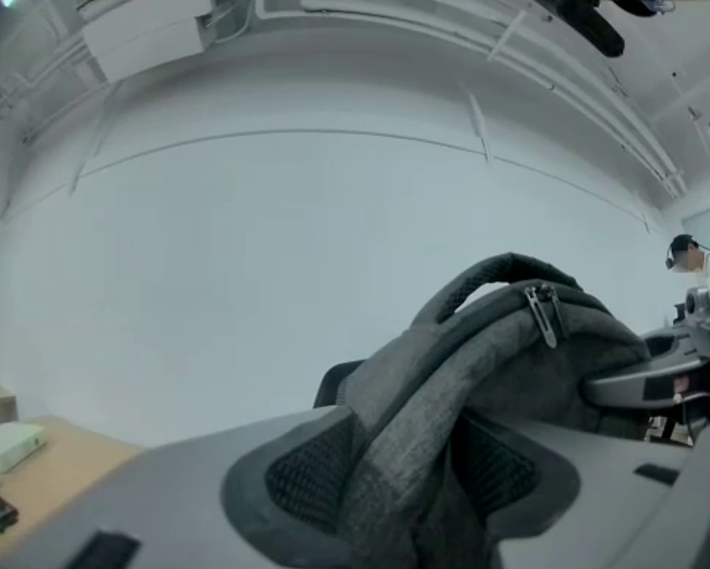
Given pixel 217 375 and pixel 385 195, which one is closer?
pixel 217 375

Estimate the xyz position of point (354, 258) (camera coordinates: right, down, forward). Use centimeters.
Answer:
(-0.4, -9.4, 81.5)

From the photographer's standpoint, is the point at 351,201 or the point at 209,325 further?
the point at 351,201

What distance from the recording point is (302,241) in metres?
0.82

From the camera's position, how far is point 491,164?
990 mm

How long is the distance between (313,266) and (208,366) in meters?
0.51

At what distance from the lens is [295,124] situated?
95.7 cm

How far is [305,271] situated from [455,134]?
107.3cm

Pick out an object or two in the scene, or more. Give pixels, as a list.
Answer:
- bag (416,500)

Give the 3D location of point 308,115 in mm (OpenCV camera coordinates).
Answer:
(-255, -823, 978)

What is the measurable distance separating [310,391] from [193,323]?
0.48 meters

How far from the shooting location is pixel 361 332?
0.76 metres

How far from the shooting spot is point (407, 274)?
0.81 meters

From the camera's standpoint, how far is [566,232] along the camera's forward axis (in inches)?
36.89

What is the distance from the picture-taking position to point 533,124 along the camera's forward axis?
1.17 metres

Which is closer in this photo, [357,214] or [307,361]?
[307,361]

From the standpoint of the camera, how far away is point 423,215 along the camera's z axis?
2.875 ft

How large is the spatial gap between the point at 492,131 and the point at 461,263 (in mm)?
977
